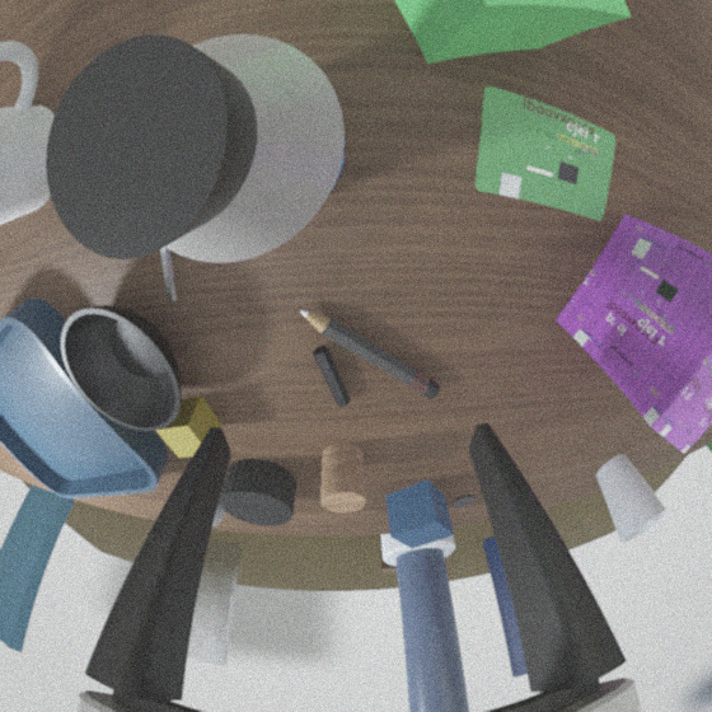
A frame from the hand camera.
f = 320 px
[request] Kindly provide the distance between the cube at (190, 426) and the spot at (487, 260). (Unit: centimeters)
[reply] about 19.6 centimetres
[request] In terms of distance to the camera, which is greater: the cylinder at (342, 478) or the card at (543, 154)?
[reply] the cylinder
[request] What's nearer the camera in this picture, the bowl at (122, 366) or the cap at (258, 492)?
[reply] the bowl
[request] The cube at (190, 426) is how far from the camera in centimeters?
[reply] about 17.4 centimetres
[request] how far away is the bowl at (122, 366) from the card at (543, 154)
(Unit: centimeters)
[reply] about 28.0 centimetres
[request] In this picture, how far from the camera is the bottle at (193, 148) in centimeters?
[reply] about 2.7 centimetres
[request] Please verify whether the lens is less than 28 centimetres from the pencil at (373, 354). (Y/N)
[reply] Y
